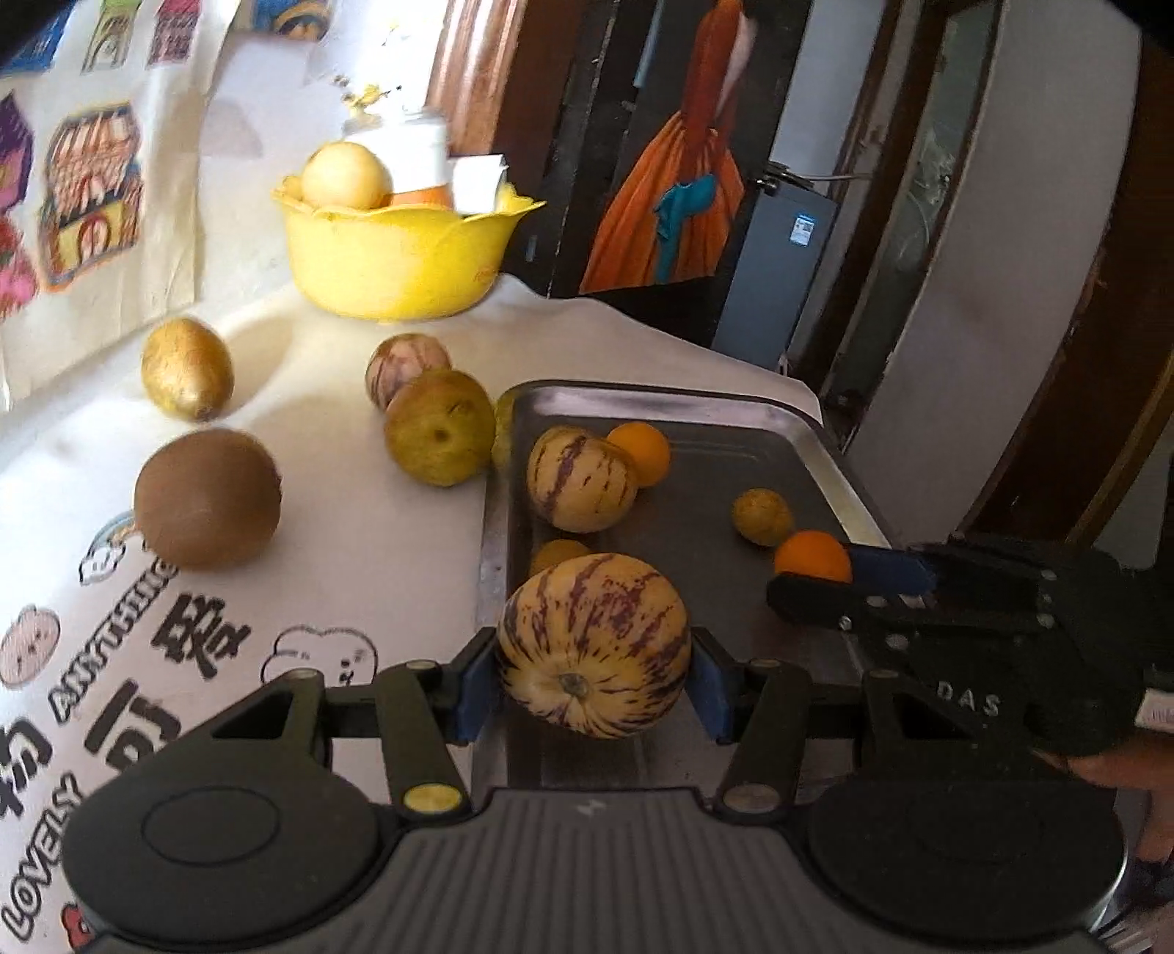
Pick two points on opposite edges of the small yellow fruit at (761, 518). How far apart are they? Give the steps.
Real span ≈ 2.7 cm
Edge pixels: (742, 538), (783, 497)
Apparent span = √((783 − 742)² + (538 − 497)²) = 58 px
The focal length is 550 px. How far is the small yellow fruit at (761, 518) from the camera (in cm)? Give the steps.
Depth = focal length × real span ÷ apparent span = 550 × 2.7 ÷ 58 = 25.6 cm
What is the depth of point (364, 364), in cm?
31.7
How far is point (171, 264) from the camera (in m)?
0.26
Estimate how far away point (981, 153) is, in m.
0.91
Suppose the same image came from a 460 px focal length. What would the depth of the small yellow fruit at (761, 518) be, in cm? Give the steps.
Depth = focal length × real span ÷ apparent span = 460 × 2.7 ÷ 58 = 21.4 cm
